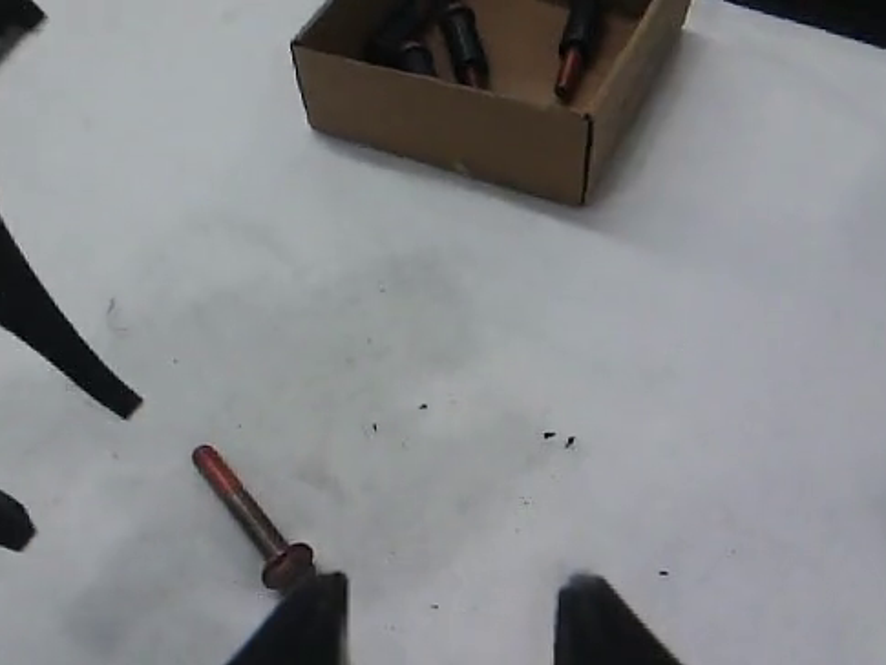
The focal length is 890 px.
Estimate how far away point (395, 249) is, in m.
0.415
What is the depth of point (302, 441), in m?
0.361
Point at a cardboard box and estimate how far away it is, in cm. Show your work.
Location: (508, 136)
Edges: (304, 102), (642, 102)
Span in pixels = 642 - 304 = 338 px
Real span ≈ 16.6 cm
Depth = focal length · real span / span in pixels = 890 · 16.6 / 338 = 43.7 cm
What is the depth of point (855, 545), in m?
0.326
